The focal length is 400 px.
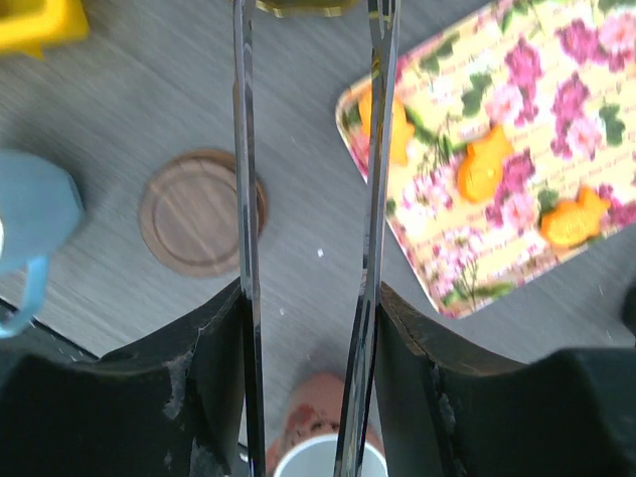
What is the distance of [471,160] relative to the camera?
31.0 cm

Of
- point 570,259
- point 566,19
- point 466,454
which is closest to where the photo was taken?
point 466,454

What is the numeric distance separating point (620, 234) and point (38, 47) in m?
0.496

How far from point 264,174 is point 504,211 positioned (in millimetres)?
206

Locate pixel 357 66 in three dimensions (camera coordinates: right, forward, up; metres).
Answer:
(0.031, 0.308, 0.134)

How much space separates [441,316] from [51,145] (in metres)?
0.353

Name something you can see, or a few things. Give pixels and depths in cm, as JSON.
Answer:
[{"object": "floral rectangular tray", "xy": [518, 99], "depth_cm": 31.7}]

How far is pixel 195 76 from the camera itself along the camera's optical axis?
0.987 ft

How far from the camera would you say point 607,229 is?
33.5 cm

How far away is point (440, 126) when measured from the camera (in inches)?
12.51

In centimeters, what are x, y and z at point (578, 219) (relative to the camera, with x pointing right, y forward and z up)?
(21.7, 32.6, 1.6)

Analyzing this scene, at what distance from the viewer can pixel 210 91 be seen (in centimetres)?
30.4

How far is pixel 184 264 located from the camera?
0.299m

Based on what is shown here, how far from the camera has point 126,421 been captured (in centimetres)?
5.3

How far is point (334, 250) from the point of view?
0.337 m

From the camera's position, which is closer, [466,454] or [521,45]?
[466,454]

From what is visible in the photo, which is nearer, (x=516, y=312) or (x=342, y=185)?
(x=342, y=185)

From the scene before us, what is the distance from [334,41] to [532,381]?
0.310m
